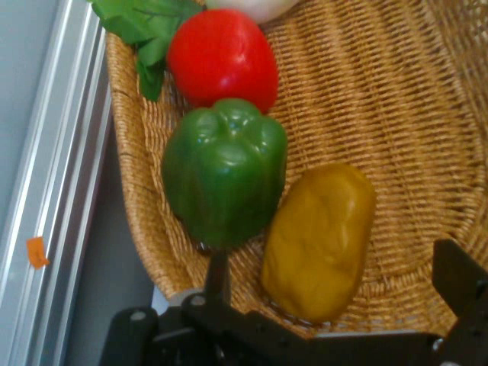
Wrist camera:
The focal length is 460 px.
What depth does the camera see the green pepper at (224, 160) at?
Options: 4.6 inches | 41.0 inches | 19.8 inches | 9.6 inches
9.6 inches

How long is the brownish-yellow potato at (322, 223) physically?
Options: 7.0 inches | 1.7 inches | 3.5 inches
3.5 inches

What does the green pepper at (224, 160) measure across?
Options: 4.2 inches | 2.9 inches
2.9 inches

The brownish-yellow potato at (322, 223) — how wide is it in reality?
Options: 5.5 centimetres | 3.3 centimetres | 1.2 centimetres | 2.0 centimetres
5.5 centimetres

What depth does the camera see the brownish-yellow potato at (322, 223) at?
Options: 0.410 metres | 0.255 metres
0.255 metres

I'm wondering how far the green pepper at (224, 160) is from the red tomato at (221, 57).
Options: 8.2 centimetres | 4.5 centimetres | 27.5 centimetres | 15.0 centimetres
8.2 centimetres

